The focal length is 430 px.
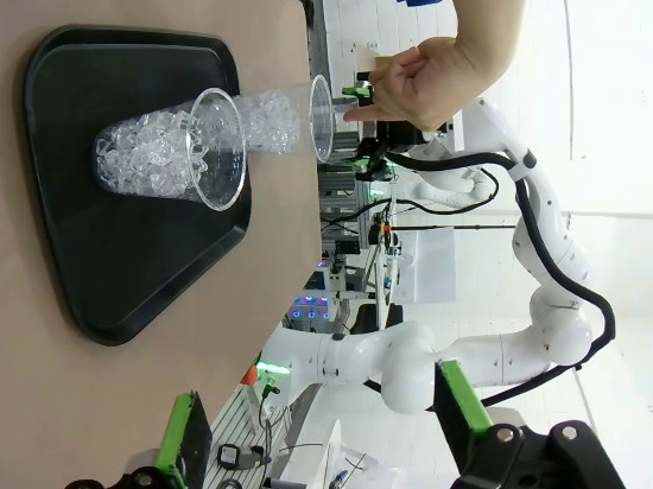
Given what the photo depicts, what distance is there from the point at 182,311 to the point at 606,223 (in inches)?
170.23

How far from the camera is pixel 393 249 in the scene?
2.830 metres

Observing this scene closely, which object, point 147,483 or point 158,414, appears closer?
point 147,483

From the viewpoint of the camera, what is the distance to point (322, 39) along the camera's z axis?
3.814 meters

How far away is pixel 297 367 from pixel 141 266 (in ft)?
1.915

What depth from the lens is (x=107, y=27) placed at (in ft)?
0.954

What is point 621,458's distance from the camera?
232.8cm

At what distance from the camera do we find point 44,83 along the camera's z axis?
25.0cm

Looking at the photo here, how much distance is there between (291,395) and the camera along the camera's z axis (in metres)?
0.948

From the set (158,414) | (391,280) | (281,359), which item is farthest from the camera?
(391,280)

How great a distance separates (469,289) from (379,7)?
284.5 cm

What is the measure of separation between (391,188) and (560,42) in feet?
7.464

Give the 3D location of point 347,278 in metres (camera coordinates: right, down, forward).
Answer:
(0.170, 0.274, 3.460)

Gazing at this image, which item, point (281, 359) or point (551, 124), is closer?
point (281, 359)

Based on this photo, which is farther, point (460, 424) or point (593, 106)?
point (593, 106)

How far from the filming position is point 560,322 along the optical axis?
0.662m

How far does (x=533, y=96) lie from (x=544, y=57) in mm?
384

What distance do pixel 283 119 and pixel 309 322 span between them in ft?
9.240

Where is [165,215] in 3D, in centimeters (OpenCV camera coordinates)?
(-16.6, -3.1, 42.0)

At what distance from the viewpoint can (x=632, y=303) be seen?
3.779 meters

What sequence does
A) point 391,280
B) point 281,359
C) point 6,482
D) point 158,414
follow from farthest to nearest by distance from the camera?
point 391,280
point 281,359
point 158,414
point 6,482

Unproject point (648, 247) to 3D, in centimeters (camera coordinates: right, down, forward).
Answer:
(333.5, -1.1, 354.2)

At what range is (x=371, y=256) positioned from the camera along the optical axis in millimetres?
3085
